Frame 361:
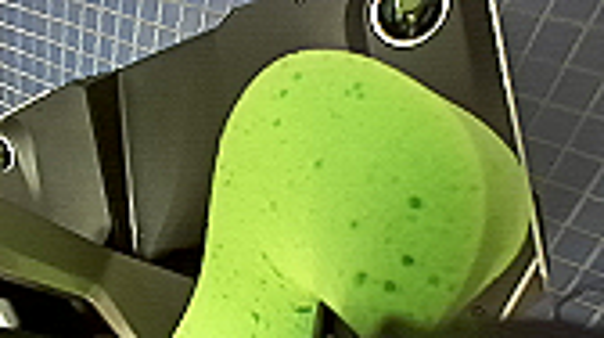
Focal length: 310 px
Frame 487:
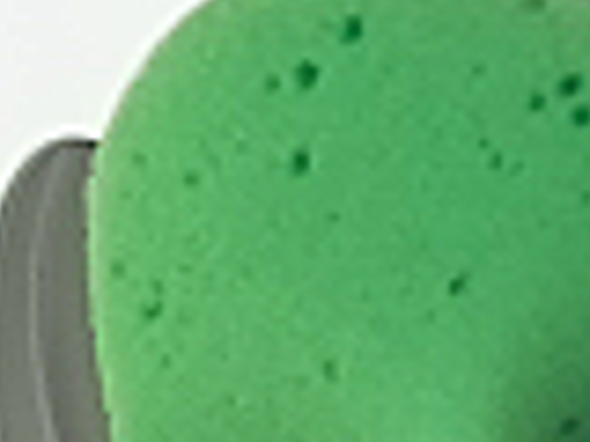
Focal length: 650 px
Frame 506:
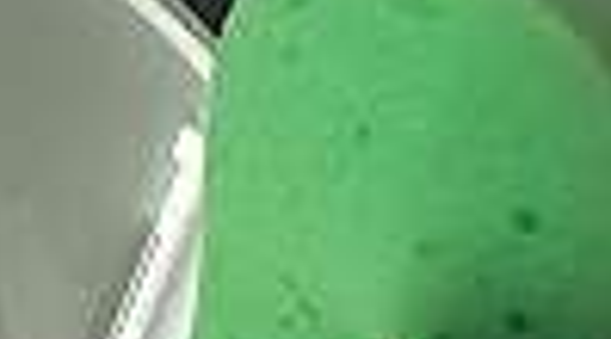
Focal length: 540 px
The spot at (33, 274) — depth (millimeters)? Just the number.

271

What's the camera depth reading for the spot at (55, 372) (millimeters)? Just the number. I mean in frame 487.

429

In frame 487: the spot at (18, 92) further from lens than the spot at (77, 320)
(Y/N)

N

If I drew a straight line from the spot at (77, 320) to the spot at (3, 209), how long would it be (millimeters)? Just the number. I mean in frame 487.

115

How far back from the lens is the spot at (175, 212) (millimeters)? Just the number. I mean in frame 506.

275

